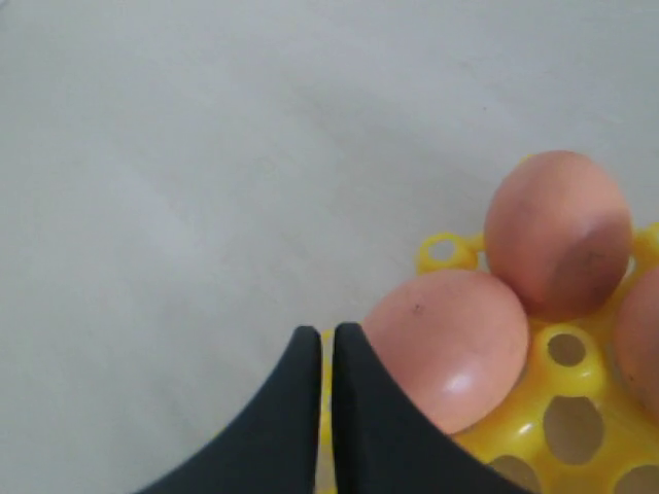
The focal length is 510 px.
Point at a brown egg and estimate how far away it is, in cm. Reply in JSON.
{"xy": [448, 346], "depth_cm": 12.3}
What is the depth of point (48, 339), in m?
0.266
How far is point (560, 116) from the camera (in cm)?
23.5
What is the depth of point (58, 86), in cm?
39.4
